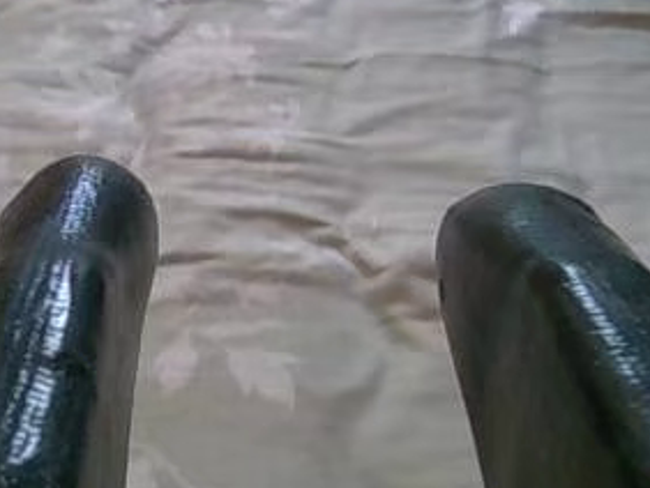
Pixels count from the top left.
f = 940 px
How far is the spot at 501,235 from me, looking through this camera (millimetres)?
Around 89mm

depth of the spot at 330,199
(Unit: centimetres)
Around 56.0cm

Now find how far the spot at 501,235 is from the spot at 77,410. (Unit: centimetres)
Around 4.4cm

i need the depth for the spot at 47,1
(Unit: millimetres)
Around 715mm

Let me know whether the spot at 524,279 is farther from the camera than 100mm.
No

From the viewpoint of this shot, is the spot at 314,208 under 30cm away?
No

